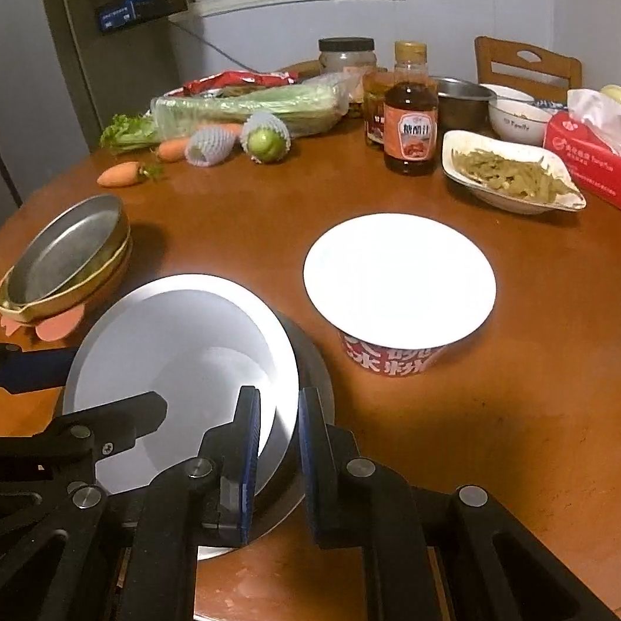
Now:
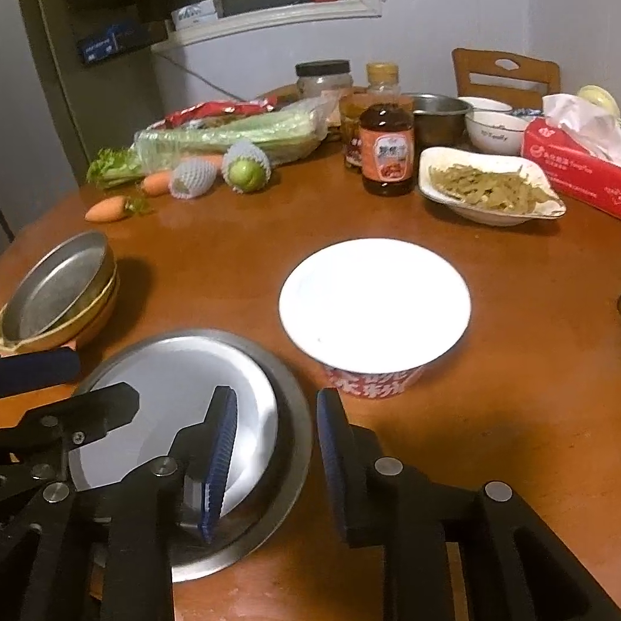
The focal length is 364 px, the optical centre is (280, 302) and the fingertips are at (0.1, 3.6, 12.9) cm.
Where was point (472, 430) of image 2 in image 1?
[488, 415]
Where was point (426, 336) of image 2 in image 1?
[452, 315]
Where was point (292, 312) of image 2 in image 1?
[317, 281]
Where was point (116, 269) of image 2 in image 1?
[129, 233]
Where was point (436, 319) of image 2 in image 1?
[461, 299]
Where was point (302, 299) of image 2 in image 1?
[326, 270]
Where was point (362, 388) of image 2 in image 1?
[384, 364]
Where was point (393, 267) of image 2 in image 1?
[417, 243]
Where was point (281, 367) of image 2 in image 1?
[302, 338]
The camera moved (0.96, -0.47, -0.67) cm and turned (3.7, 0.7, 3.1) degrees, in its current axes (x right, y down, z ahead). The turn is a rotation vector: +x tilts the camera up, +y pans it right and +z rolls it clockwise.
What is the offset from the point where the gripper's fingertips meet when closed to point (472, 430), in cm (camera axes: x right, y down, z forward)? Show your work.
Match in image 1: (488, 415)
Lens distortion: too large to triangulate
Depth by eye ≈ 18.1 cm
Right of the camera ≈ 11.2 cm
Down from the camera ≈ 7.4 cm
Offset = (right, down, depth) - fingertips = (11.2, 7.4, 18.1) - (0.1, 3.6, 12.9) = (11.1, 3.8, 5.2) cm
Between the fingers? no
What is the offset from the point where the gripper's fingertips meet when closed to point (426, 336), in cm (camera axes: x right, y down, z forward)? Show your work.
Match in image 1: (452, 315)
Lens distortion: too large to triangulate
Depth by eye ≈ 18.3 cm
Right of the camera ≈ 7.8 cm
Down from the camera ≈ 1.8 cm
Offset = (right, down, depth) - fingertips = (7.8, 1.8, 18.3) - (0.1, 3.6, 12.9) = (7.7, -1.8, 5.4) cm
Between the fingers? no
